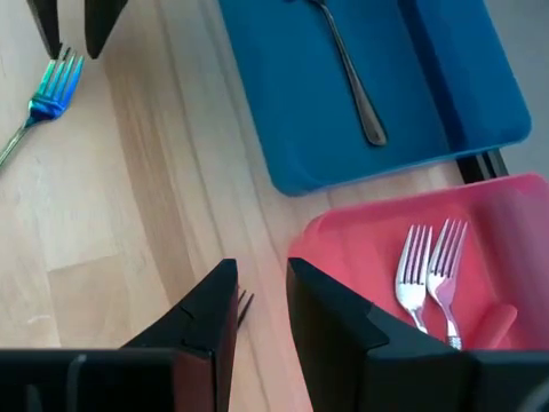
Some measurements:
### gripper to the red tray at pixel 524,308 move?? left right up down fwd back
Approximately 8.5 inches to the right, 4.6 inches down and 5.6 inches forward.

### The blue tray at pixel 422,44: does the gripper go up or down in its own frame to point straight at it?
In the gripper's own frame, the vertical direction toward the blue tray at pixel 422,44 is up.

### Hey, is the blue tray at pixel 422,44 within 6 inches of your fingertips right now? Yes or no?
no

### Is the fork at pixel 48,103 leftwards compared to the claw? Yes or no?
yes

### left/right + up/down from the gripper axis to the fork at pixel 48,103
To center the fork at pixel 48,103 on the tool axis, the gripper moves 5.4 inches to the left and 1.3 inches up.

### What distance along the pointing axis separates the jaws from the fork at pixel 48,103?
Still 6.6 inches.

